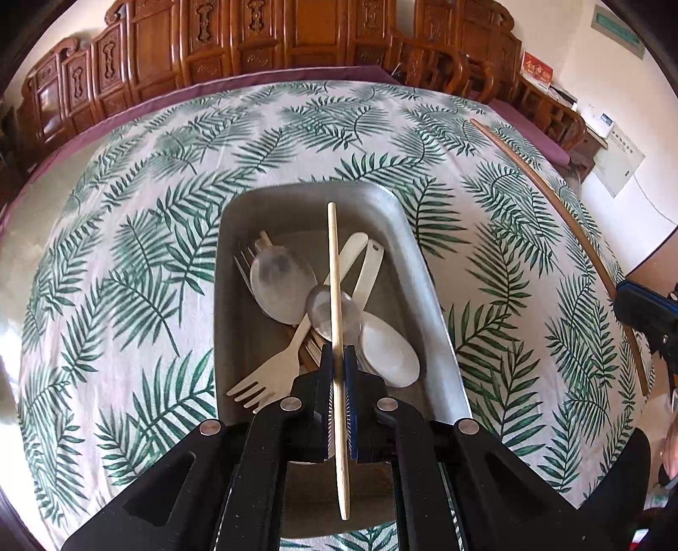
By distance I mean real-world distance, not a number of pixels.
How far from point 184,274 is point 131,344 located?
77 mm

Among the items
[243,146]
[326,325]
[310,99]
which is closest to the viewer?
[326,325]

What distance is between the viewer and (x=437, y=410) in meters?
0.143

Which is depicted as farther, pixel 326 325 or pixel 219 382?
pixel 326 325

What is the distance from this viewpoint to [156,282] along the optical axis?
185mm

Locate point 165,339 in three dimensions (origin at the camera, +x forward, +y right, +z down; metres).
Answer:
(0.164, -0.132, 0.039)

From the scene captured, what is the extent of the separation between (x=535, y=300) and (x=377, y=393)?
0.752 ft

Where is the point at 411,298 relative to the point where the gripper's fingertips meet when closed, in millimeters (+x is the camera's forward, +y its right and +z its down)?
(40, 49, -28)

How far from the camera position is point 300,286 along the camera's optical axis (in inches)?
6.18

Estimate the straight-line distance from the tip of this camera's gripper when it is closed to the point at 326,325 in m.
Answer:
0.024

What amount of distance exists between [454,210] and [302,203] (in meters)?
0.169

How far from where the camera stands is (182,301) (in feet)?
0.591

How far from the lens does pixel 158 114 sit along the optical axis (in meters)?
0.347

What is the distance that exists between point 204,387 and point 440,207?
27.3 cm

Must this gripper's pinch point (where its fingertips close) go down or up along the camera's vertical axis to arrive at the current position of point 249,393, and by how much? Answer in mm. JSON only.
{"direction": "down", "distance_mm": 21}

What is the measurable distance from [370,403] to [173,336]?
0.160 metres

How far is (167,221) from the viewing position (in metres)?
0.216

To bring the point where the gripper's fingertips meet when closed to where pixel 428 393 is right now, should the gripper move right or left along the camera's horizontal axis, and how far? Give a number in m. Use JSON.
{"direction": "right", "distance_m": 0.059}

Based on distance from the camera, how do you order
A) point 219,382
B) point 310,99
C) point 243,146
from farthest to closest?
point 310,99
point 243,146
point 219,382

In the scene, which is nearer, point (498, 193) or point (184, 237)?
point (184, 237)

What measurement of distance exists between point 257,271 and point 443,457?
132 mm

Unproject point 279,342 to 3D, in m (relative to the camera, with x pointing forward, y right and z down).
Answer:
(0.173, -0.040, 0.037)

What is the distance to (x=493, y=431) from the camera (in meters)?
0.151

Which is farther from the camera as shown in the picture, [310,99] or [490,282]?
[310,99]

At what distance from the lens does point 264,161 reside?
266 mm

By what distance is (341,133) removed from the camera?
0.309 meters

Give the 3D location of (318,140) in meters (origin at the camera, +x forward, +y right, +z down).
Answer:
(0.295, -0.026, -0.189)
